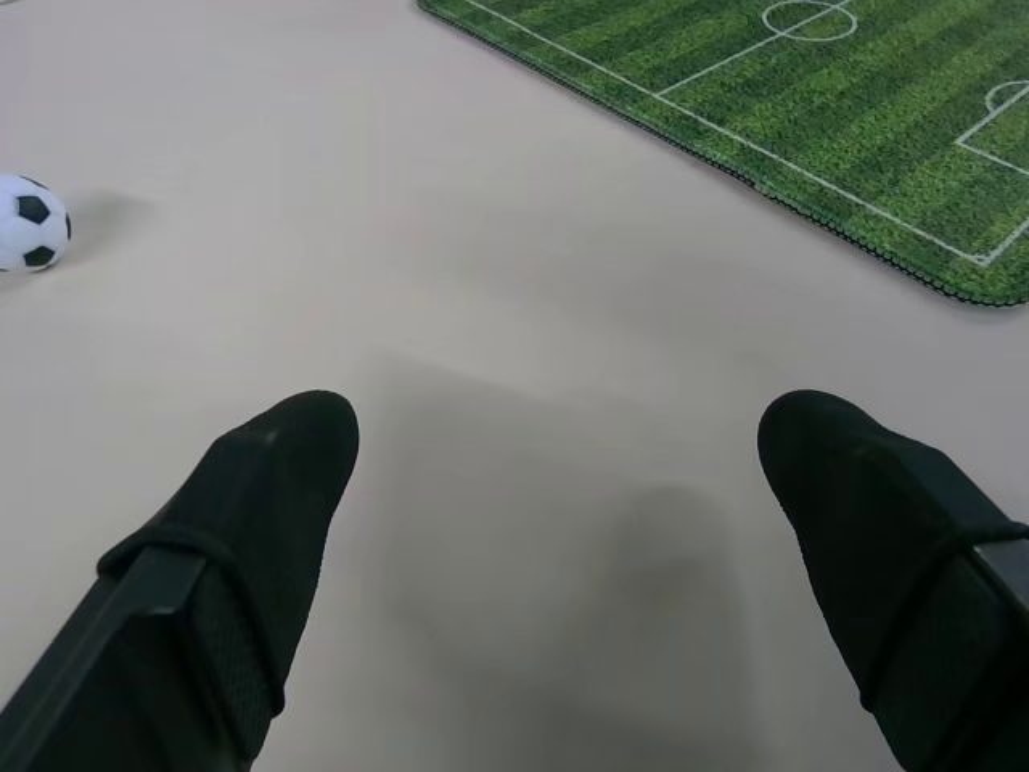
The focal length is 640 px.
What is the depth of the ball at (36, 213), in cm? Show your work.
Actual span: about 2.2 cm
Edge pixels: (36, 182), (36, 271)
Span in pixels = 271 - 182 = 89 px
Depth = focal length * actual span / span in pixels = 640 * 2.2 / 89 = 15.8 cm
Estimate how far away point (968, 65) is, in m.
0.215
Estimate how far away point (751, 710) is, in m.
0.091
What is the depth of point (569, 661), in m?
0.100
